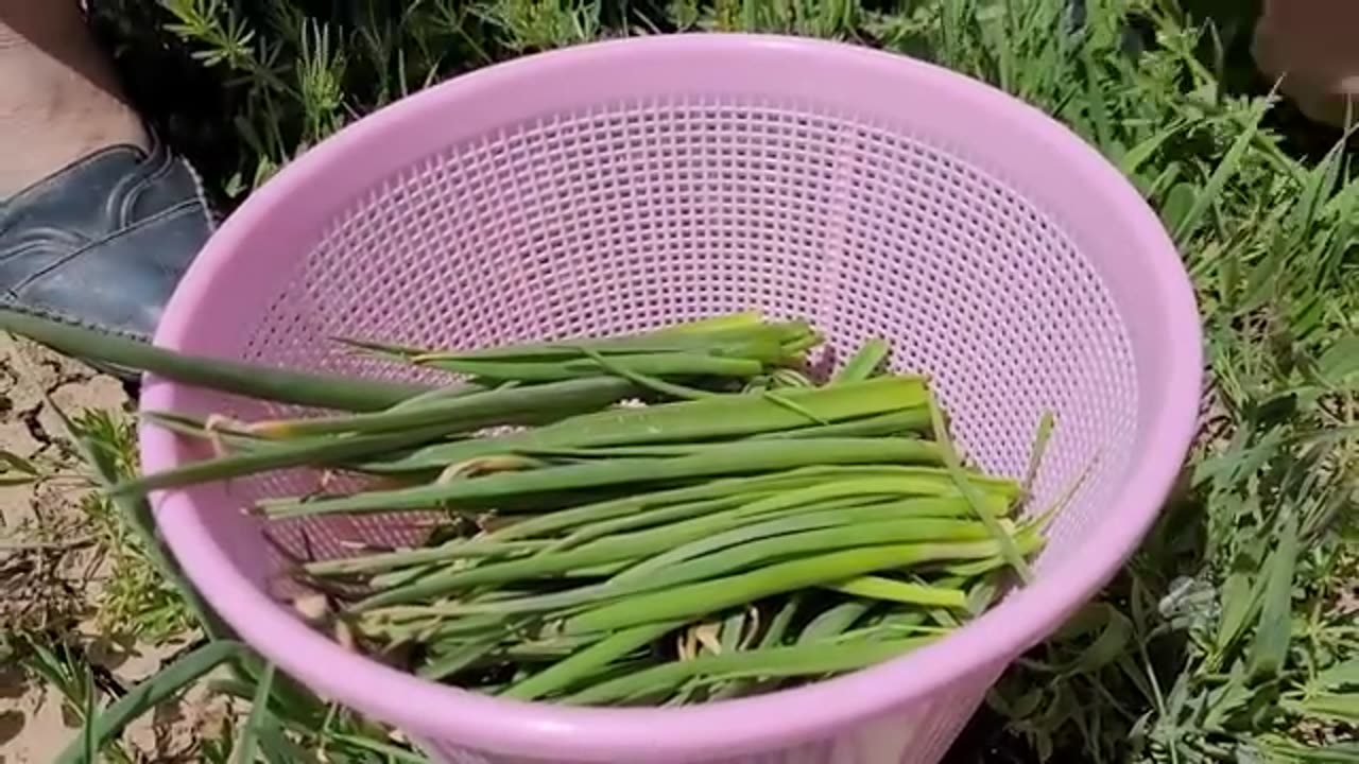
Operator: Distance from the long green stalk seen at (x=619, y=476) to the pink plastic basket seen at (x=712, y=240)? A rough figure will do.
Robot: approx. 0.2 metres
Operator: I want to know how far the long green stalk seen at (x=619, y=476) is from the camera. A rough figure will do.
Robot: approx. 1.2 metres
Operator: Camera distance of the basket rim seen at (x=752, y=711)? A rough figure will do.
Robot: approx. 1.1 metres
Operator: From where the camera is, is point (x=150, y=96) the more distant one compared to point (x=166, y=375)?
Robot: yes
Operator: Determine the distance from the basket rim seen at (x=752, y=711) to point (x=113, y=554). A rough figure will do.
Robot: approx. 0.5 metres
